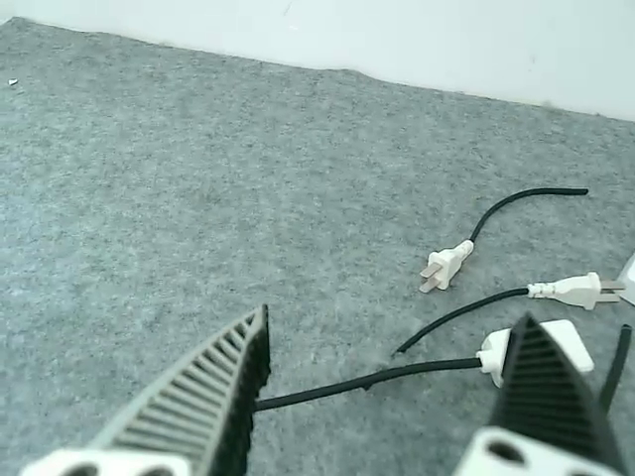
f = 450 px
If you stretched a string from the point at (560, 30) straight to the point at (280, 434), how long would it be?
approximately 37.5 centimeters
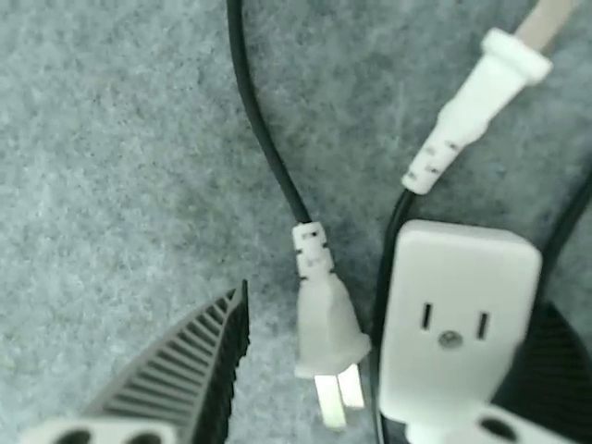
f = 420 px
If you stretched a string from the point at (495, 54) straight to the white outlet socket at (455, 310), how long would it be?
approximately 5.7 centimeters
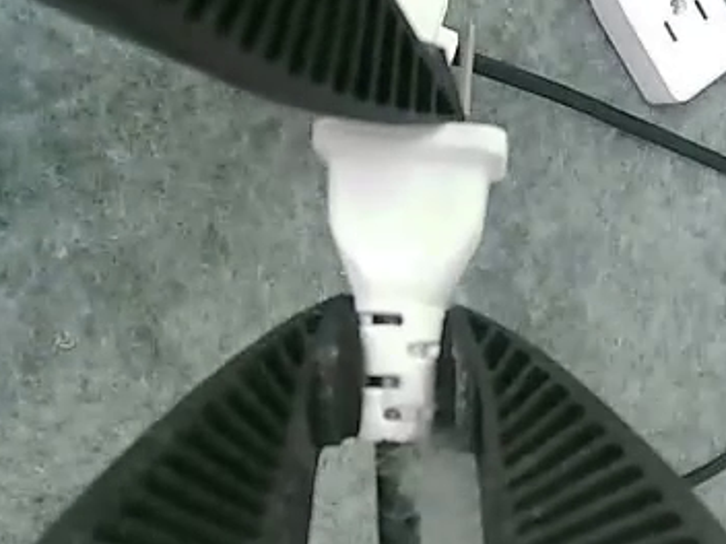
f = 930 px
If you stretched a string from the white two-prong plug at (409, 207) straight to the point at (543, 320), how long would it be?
approximately 15.3 centimeters
